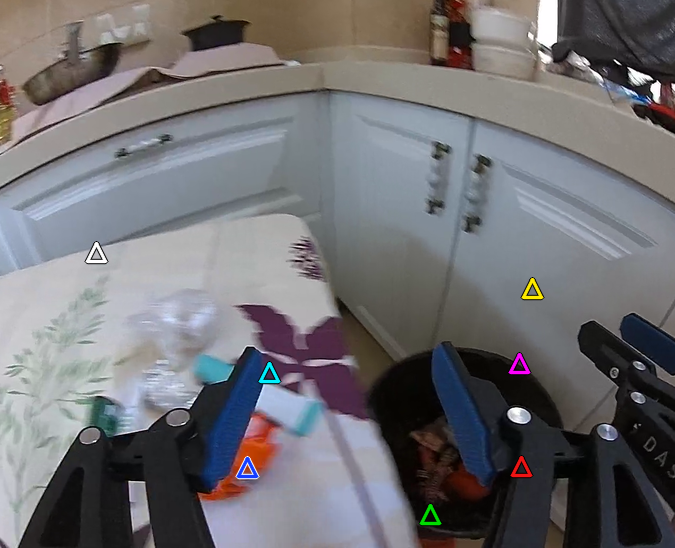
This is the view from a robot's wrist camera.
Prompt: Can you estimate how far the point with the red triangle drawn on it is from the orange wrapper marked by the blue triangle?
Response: 0.131 metres

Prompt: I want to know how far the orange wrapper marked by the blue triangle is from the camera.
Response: 0.138 metres

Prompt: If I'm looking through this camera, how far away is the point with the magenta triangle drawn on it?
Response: 0.451 metres

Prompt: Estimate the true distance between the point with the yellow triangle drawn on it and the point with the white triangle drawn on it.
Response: 0.598 metres

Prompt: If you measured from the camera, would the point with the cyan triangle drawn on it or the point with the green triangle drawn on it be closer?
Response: the point with the cyan triangle drawn on it

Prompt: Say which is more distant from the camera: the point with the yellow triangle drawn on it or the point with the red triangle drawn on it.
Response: the point with the yellow triangle drawn on it

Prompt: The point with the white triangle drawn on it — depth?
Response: 0.350 metres

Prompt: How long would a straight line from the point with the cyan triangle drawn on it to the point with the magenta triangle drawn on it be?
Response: 0.422 metres

